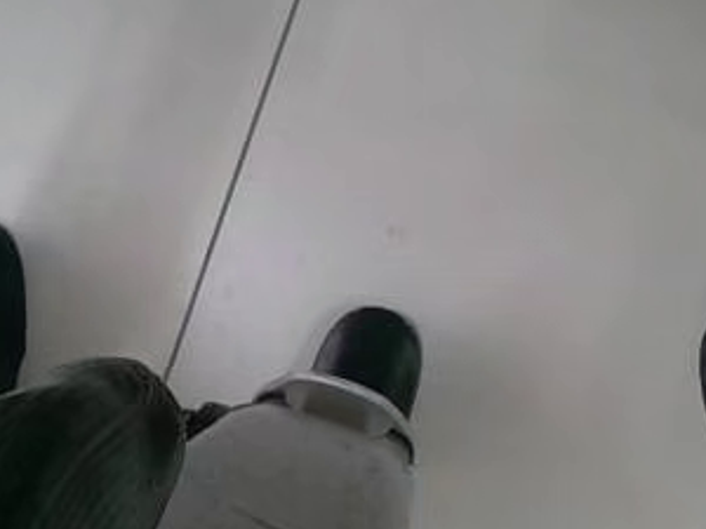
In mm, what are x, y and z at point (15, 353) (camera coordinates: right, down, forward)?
(-217, 58, 614)

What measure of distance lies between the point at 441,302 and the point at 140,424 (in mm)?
520

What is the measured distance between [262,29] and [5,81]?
0.569 feet

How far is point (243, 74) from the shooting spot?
618 mm

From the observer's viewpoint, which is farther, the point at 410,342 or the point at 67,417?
the point at 410,342

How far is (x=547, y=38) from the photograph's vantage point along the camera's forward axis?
23.89 inches

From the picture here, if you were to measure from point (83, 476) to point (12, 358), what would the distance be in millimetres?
572

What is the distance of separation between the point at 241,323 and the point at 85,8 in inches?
9.11

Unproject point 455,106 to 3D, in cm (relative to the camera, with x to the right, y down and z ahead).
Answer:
(6.6, -10.1, 61.0)

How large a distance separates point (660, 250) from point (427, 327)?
155mm

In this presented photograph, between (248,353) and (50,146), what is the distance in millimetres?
188

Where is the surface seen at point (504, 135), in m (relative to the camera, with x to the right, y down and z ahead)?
(0.098, -0.082, 0.607)

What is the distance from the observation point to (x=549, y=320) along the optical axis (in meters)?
0.601

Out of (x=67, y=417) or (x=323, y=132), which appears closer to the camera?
(x=67, y=417)

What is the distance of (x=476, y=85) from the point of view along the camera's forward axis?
60.9 centimetres

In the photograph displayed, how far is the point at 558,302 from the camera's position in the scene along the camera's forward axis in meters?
0.601

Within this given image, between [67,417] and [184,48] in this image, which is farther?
[184,48]

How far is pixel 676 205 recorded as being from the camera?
1.964 feet

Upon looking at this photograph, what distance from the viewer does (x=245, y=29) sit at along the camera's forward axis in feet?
2.029

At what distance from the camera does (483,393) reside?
60.0cm

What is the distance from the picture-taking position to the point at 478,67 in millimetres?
609
